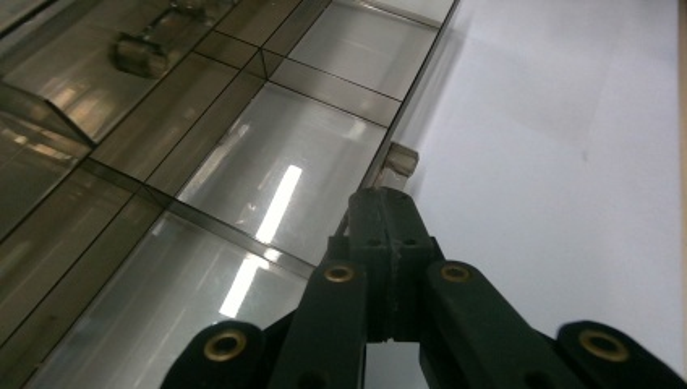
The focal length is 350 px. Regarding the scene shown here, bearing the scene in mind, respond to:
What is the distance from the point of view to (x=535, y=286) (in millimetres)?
122

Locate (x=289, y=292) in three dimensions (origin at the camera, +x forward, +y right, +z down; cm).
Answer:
(11.7, -1.8, 3.3)

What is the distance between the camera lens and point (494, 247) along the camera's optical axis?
0.421 feet

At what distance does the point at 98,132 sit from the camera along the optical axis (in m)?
0.10

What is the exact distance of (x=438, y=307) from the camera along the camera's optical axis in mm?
61

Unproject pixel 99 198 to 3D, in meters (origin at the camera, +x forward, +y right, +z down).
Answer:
(0.130, -0.091, 0.001)

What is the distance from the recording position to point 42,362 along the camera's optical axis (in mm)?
105

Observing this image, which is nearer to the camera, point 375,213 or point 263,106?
point 375,213

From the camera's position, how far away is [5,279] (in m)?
0.12

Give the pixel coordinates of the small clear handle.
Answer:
[397, 161]

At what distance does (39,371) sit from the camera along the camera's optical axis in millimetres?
104

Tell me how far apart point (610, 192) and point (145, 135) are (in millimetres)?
191

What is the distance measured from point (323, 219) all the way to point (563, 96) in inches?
5.09

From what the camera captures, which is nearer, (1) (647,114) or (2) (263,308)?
(2) (263,308)

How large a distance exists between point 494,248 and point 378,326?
0.07m

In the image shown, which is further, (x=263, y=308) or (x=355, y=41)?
(x=355, y=41)

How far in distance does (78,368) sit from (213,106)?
0.10 meters

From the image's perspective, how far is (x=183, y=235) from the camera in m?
0.12
